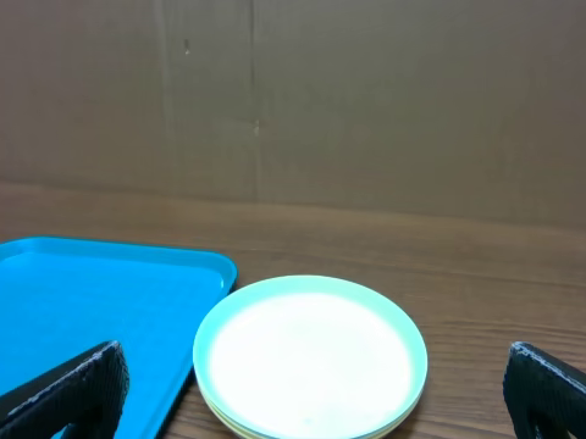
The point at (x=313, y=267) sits 47.8 cm from the camera.
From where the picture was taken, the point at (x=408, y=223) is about 58.8 cm away.
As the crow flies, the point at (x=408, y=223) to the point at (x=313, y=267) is 19.3 cm.
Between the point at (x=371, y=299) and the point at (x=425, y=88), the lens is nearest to the point at (x=371, y=299).
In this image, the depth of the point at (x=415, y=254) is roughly 50.7 cm.
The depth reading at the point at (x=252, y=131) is 61.6 cm.
